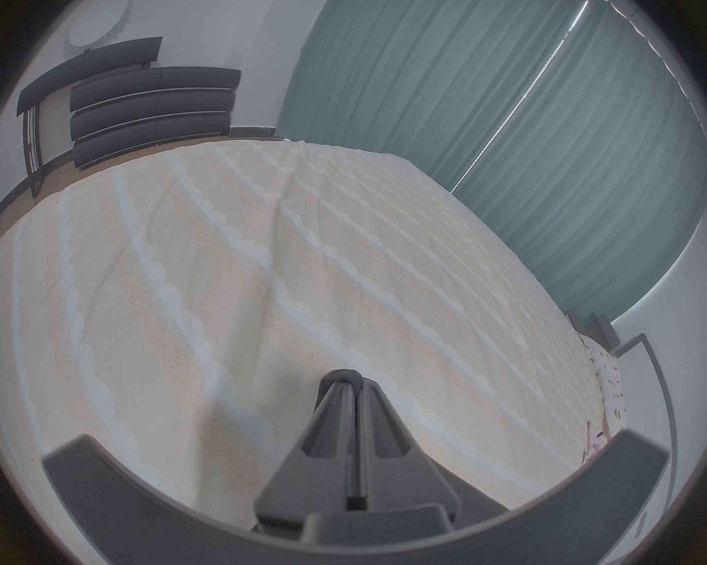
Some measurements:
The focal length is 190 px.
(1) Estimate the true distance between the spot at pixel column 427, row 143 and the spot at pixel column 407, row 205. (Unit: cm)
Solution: 104.1 centimeters.
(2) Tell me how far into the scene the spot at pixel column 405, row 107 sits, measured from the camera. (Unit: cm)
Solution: 98.2 centimeters.
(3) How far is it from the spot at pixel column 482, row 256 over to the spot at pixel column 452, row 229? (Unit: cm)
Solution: 10.6 centimeters.
